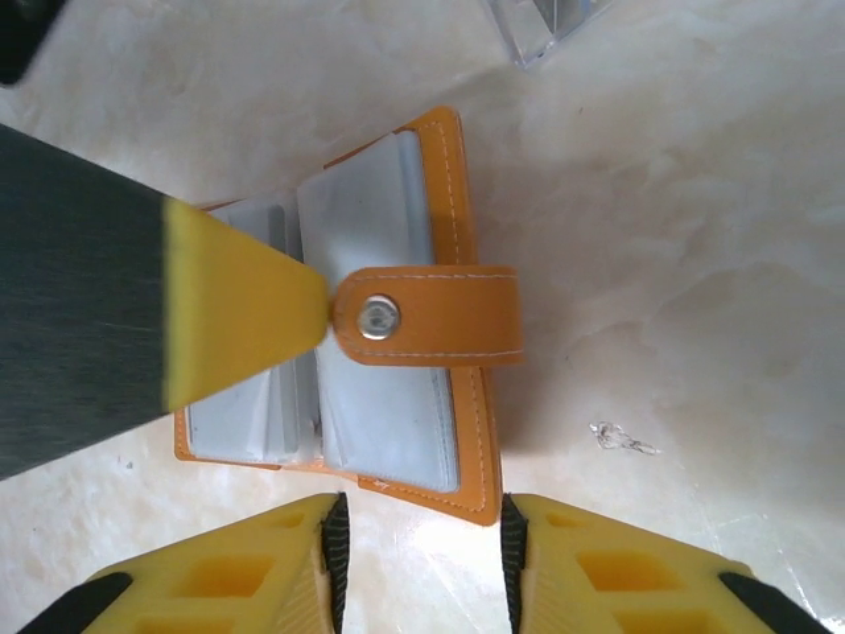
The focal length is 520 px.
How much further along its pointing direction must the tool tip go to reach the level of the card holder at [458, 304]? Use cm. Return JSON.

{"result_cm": 2.9}

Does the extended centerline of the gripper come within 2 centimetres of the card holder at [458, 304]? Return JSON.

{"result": false}

